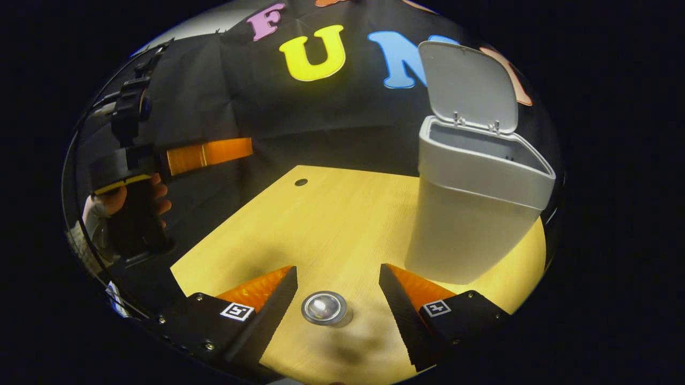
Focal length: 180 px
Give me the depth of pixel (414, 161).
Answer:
25 inches
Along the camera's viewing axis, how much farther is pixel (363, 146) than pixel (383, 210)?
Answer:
8 inches
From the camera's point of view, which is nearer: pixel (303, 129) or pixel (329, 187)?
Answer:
Pixel (329, 187)
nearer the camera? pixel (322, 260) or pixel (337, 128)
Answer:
Pixel (322, 260)
